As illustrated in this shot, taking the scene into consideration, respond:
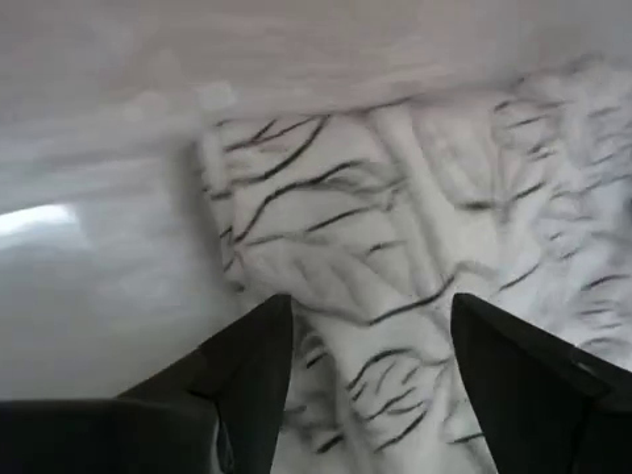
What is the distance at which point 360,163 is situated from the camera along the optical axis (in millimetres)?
155

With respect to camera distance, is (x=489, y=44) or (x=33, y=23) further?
(x=489, y=44)

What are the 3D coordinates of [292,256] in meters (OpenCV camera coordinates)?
(-0.007, 0.006, 0.138)

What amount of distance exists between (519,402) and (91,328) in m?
0.103

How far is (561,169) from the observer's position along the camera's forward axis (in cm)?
23.0

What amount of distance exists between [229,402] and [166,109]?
9.6cm

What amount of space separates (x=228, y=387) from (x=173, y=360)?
0.068 metres

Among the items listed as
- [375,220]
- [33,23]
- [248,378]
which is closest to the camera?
[248,378]

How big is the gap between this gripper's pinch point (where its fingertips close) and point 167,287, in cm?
6.0

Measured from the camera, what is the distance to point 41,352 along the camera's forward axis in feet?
0.349

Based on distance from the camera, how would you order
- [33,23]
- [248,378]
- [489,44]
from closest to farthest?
[248,378] → [33,23] → [489,44]

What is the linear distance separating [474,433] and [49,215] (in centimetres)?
16.9

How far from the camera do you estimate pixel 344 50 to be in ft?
0.570

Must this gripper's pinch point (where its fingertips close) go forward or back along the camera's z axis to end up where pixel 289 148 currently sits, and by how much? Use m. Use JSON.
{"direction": "forward", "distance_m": 0.035}

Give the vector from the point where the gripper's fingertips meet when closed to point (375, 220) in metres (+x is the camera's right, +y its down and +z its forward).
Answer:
(0.008, -0.026, 0.046)

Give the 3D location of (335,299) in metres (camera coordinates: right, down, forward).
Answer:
(0.007, 0.021, 0.143)

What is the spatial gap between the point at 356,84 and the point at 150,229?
0.102m

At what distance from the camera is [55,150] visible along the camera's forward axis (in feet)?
0.366

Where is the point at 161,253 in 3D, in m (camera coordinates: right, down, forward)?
(-0.045, 0.005, 0.125)

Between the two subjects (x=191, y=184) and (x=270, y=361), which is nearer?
(x=270, y=361)

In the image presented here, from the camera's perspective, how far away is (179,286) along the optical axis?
127 millimetres

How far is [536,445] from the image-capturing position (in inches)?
2.68

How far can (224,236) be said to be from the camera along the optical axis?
0.134 m

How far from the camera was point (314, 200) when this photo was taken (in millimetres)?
144

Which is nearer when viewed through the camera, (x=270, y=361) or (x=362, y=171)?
(x=270, y=361)

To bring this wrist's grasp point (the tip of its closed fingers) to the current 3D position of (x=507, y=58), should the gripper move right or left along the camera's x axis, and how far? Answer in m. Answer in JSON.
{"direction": "right", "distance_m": 0.099}

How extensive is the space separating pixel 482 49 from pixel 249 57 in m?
0.151
